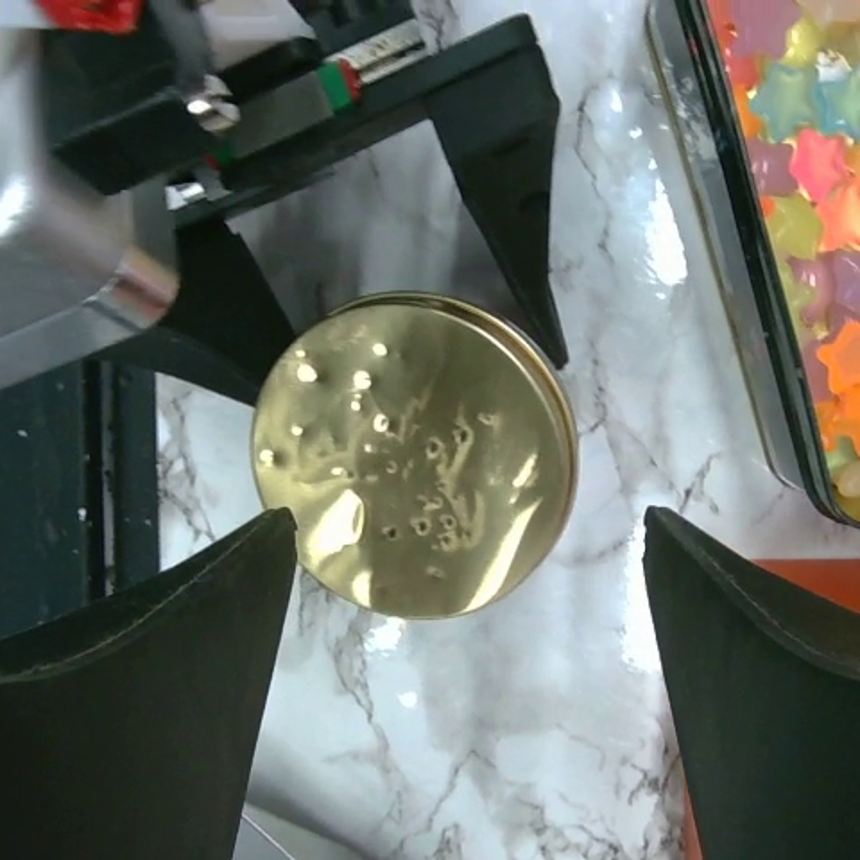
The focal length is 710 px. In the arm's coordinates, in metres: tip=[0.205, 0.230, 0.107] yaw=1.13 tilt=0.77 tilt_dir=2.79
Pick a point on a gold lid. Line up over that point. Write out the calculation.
Gold lid: pixel (416, 443)
Where the gripper would land: (479, 502)
Offset right in the image ≈ -0.015 m
Offset up in the image ≈ 0.015 m
Image right, in the arm's axes = (cos(yaw), sin(yaw)) = (cos(1.13), sin(1.13)) = (0.427, 0.904)
Image up, in the arm's axes = (-sin(yaw), cos(yaw)) = (-0.904, 0.427)
Move = offset right × image right + offset up × image up = -0.015 × (0.427, 0.904) + 0.015 × (-0.904, 0.427) = (-0.020, -0.007) m
Target = tip + move = (0.205, 0.230) + (-0.020, -0.007) = (0.185, 0.223) m
Distance to move = √((-0.020)² + (-0.007)²) = 0.021 m
Lined up to begin with (within 0.02 m)? 0.021 ≥ 0.02, so no
